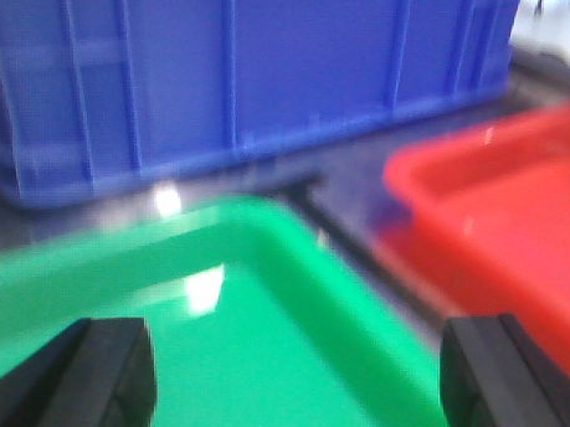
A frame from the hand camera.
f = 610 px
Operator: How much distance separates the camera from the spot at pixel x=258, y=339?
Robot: Approximately 284 mm.
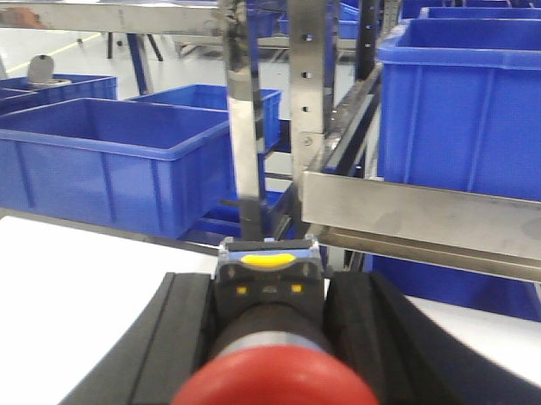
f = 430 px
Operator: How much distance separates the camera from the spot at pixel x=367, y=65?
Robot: Approximately 1174 mm.
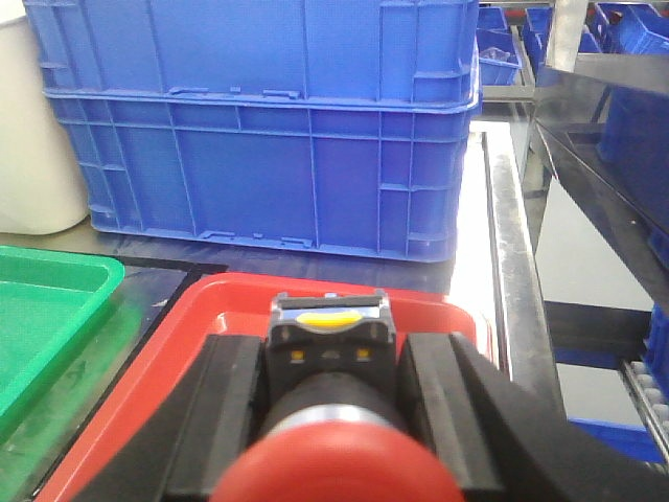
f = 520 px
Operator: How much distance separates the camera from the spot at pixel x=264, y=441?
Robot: Approximately 72 mm.
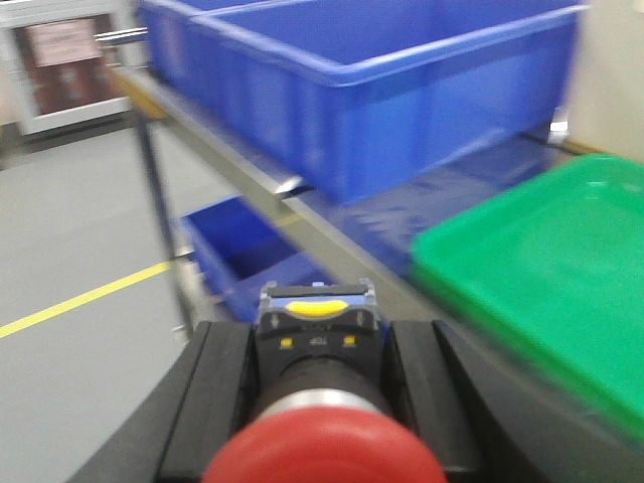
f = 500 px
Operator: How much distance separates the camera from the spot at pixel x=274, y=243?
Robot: Approximately 1369 mm.
